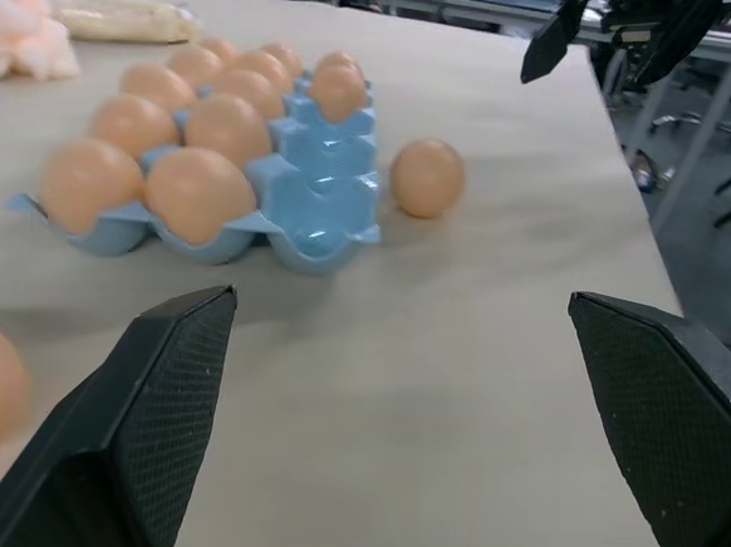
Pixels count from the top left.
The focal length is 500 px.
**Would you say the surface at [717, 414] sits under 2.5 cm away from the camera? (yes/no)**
no

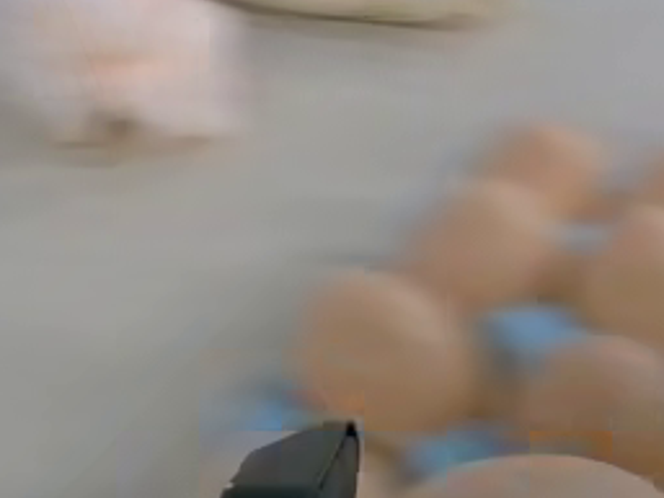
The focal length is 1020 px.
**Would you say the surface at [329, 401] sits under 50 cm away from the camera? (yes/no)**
yes

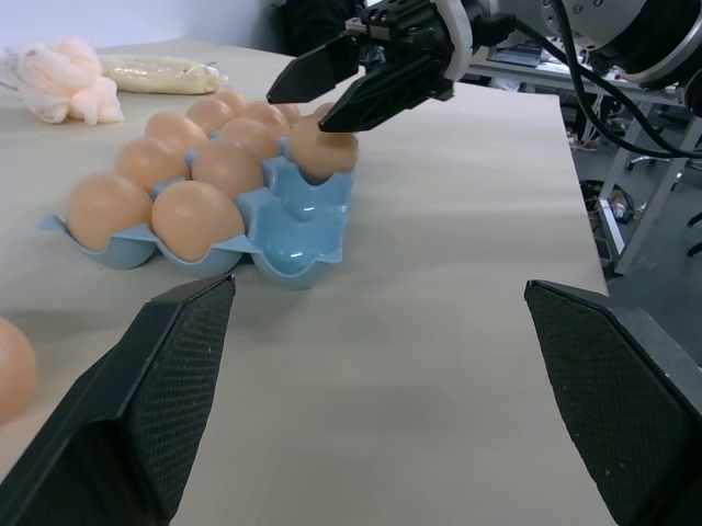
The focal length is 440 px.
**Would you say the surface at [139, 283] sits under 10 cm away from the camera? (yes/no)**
no

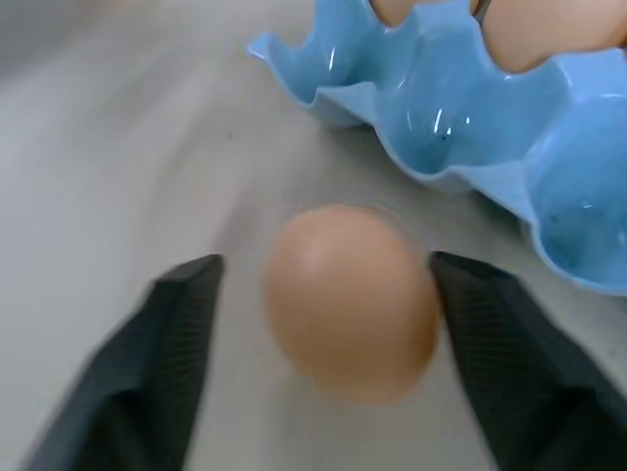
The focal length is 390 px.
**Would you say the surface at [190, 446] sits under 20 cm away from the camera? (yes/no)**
yes

